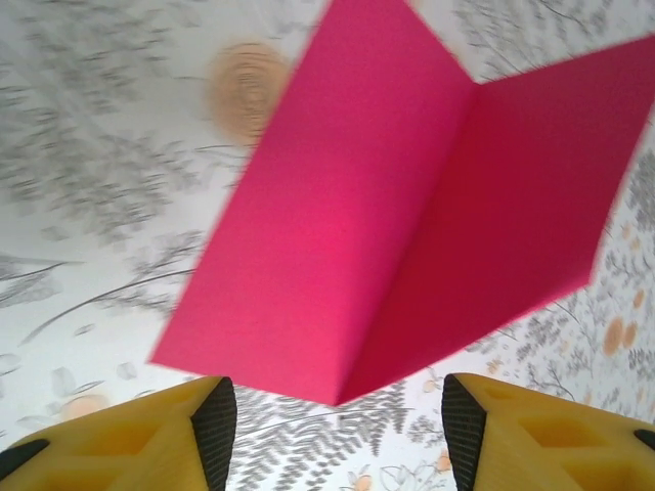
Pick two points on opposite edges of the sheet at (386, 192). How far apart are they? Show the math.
Physical size ~ 12.9 cm
Endpoints: (258, 146), (593, 268)
Size in pixels = sqrt((593 - 258)**2 + (268 - 146)**2) = 357 px
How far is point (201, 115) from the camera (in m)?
0.144
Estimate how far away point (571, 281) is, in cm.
13.5
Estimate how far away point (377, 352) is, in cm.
19.8
